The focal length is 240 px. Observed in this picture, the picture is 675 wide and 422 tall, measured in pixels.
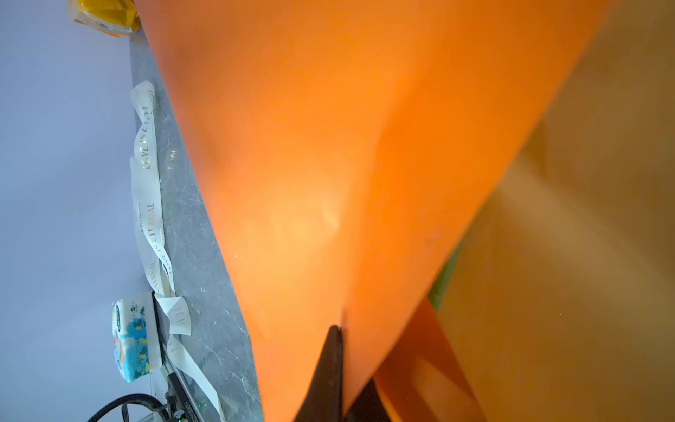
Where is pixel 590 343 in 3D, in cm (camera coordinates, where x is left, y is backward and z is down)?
(-7.2, -6.9, 3.8)

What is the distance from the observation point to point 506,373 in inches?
3.31

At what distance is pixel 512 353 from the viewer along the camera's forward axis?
82 mm

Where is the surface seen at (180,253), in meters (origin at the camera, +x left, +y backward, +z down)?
(0.228, -0.336, 0.067)

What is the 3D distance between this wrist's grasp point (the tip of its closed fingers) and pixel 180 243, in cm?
32.7

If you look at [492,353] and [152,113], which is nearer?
[492,353]

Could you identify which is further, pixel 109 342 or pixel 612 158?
pixel 109 342

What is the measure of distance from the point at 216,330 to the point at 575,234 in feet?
1.041

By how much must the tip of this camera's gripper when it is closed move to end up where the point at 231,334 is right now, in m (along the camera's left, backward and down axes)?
(0.111, -0.148, 0.075)

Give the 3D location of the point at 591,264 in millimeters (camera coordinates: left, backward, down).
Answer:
(-70, -66, 16)

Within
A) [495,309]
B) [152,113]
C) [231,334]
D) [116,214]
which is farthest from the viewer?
[116,214]

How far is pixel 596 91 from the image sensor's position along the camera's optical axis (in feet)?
0.201

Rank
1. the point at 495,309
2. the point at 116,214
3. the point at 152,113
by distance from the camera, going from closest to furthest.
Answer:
the point at 495,309, the point at 152,113, the point at 116,214

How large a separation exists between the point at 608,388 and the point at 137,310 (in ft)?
2.084

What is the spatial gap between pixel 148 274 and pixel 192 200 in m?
0.226

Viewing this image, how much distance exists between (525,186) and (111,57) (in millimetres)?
654

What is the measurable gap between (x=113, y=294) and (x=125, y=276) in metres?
0.040

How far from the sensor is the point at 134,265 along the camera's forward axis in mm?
519

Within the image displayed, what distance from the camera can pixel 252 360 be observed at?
214mm

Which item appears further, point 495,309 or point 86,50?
point 86,50

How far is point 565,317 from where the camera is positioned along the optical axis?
0.072 m

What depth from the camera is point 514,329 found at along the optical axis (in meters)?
0.081

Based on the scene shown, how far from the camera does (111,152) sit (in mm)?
461

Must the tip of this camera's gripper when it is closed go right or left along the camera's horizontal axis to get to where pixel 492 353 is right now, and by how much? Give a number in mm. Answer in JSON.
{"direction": "right", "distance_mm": 56}

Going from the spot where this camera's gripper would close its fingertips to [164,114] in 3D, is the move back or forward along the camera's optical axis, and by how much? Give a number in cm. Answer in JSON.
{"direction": "forward", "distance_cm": 23.5}

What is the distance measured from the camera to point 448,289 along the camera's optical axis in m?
0.094

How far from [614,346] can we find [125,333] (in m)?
0.637
